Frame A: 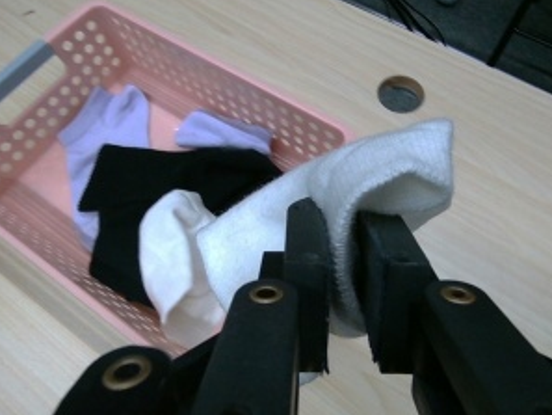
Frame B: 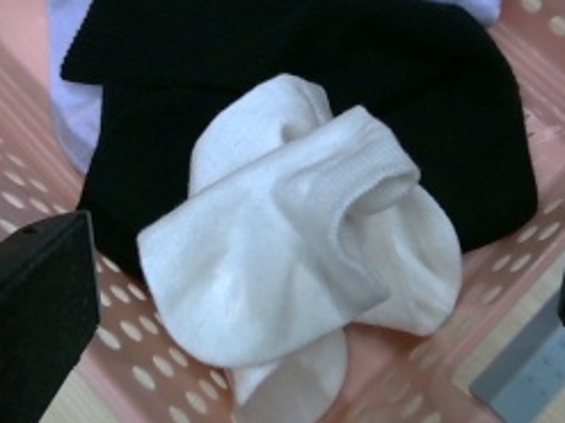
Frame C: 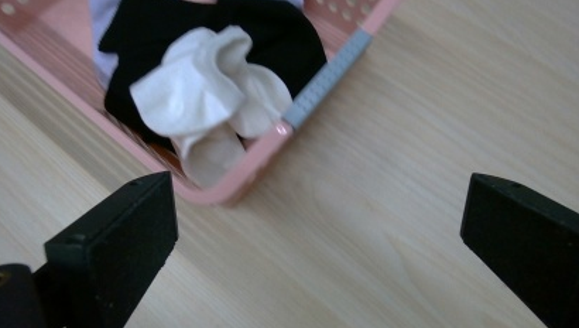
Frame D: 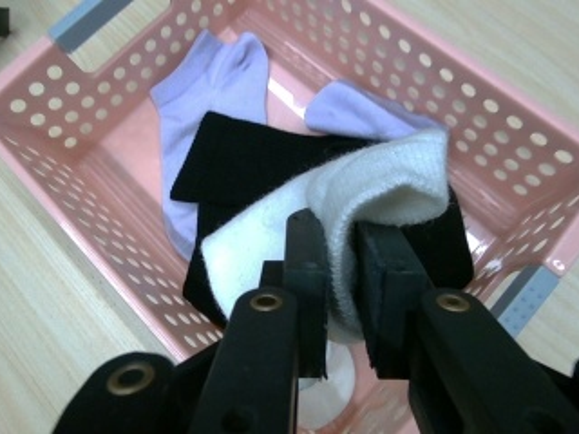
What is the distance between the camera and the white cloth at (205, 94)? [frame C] approximately 8.0 in
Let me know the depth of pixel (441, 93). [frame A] approximately 16.1 in
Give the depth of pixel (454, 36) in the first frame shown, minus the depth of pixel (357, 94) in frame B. 40.6 in
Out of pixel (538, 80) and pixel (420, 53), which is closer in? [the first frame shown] pixel (420, 53)
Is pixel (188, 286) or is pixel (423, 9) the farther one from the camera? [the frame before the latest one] pixel (423, 9)
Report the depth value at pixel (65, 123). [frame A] approximately 16.7 in
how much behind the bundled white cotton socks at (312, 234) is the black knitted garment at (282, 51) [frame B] approximately 1.7 in
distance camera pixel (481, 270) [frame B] approximately 7.7 in
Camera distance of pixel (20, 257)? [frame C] approximately 9.0 in
